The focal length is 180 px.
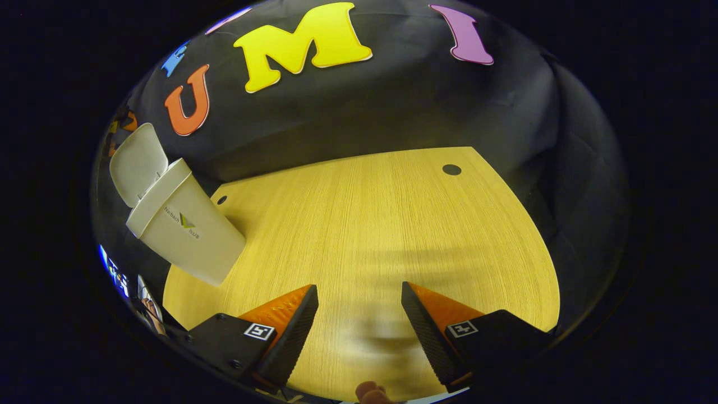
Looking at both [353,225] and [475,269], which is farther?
[353,225]

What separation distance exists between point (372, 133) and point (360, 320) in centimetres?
53.2

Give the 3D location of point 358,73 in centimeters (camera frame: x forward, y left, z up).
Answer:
(34.2, 0.2, 39.0)

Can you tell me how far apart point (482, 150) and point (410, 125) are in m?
0.297

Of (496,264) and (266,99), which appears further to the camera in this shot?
(266,99)

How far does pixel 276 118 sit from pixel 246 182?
0.341 metres

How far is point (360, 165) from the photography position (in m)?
0.541

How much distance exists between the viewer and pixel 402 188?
432mm

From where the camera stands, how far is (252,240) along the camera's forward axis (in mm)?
406

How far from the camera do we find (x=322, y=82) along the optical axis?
35.8cm

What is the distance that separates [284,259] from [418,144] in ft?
1.754

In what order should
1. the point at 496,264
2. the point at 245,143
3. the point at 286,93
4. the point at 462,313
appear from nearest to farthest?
the point at 462,313 < the point at 496,264 < the point at 286,93 < the point at 245,143

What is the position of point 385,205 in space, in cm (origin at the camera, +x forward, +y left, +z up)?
(40.1, -5.8, 0.3)

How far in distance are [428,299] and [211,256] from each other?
1.460ft

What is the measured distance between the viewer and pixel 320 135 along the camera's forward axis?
19.74 inches

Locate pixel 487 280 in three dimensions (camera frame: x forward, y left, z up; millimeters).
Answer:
(235, -229, -148)

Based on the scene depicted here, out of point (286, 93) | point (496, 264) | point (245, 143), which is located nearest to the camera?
point (496, 264)

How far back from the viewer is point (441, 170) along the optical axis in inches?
18.00

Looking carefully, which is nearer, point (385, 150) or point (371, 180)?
point (371, 180)

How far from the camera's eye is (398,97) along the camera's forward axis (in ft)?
1.308

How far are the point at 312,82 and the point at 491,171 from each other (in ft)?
1.911

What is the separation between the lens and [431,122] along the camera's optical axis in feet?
1.502

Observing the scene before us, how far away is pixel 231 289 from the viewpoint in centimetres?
30.9
